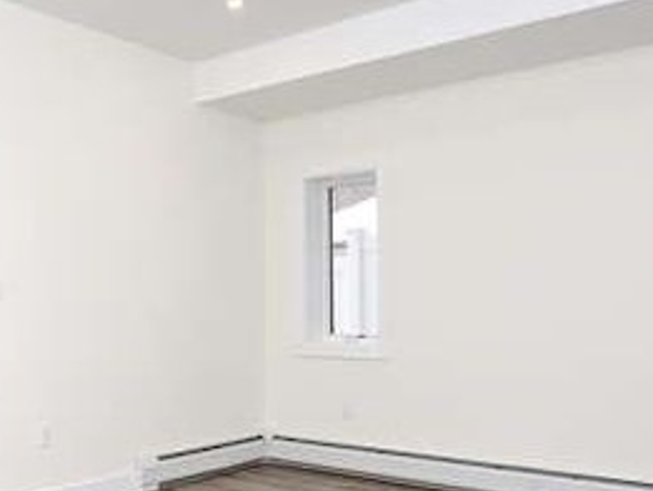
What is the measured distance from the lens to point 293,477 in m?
5.56

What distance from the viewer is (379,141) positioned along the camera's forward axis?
589cm

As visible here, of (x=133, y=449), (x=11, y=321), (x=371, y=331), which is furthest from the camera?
(x=371, y=331)

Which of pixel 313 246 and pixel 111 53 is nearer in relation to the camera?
pixel 111 53

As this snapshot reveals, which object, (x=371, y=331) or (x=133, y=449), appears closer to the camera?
(x=133, y=449)

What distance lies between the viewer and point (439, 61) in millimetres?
5094

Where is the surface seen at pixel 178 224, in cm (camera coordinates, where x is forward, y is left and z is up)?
(549, 105, 16)

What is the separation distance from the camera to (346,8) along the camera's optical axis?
4.91 m

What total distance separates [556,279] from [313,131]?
6.75 feet

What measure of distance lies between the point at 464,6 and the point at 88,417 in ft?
10.5

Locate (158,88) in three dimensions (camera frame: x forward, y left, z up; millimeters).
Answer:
(5397, 1167, 1083)

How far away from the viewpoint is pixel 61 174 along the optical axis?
4.57 meters

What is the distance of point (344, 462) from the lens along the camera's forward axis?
5.74 metres

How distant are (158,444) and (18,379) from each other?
1.28 meters

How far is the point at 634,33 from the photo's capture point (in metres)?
4.85

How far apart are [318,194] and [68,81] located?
231 cm

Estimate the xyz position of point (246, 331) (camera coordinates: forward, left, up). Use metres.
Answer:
(6.09, 0.63, -0.67)

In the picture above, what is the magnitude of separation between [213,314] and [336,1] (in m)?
2.31

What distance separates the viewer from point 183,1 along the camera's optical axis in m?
4.56

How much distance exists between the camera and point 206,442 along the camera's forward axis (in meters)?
5.57

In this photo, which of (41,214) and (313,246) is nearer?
(41,214)

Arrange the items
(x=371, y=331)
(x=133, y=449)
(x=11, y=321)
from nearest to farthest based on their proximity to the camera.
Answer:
(x=11, y=321), (x=133, y=449), (x=371, y=331)

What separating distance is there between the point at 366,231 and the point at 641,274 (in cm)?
192
